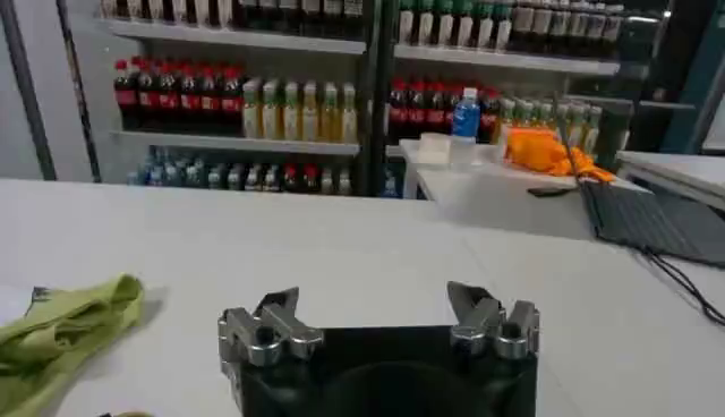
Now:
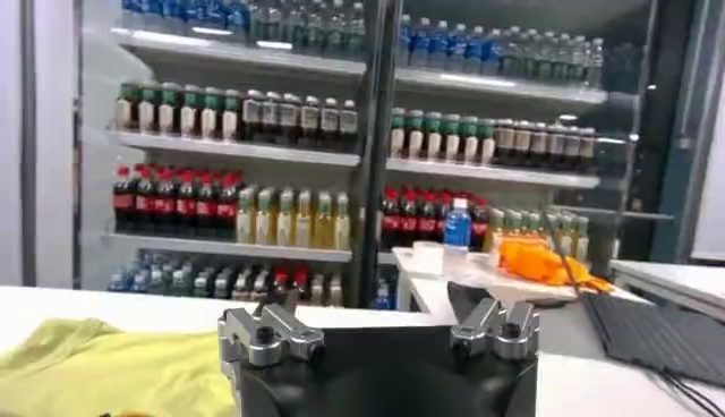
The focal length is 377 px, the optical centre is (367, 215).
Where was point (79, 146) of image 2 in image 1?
[70, 36]
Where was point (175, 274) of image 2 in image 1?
[188, 170]
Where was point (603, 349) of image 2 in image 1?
[594, 231]
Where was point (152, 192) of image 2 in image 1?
[154, 87]
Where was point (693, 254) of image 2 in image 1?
[706, 144]
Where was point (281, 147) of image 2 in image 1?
[282, 35]
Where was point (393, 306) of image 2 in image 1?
[400, 195]
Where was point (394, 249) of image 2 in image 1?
[402, 142]
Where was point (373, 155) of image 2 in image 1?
[380, 42]
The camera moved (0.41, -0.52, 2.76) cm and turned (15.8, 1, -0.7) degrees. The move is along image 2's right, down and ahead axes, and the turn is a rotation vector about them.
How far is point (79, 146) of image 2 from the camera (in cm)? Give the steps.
In image 1: (70, 36)
Lens distortion: small
With the camera's turn undone = (70, 36) rotated by (-15.8, -1, 0.7) degrees = (87, 147)
Shift in x = 87 - 79 = 8 px, too small to triangulate
Depth by eye: about 120.1 cm
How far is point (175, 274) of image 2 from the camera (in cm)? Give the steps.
In image 1: (188, 170)
Lens distortion: small
With the camera's turn undone = (188, 170) rotated by (-15.8, -1, 0.7) degrees = (179, 272)
Shift in x = 179 - 175 = 4 px, too small to triangulate
Depth by eye: about 137.7 cm
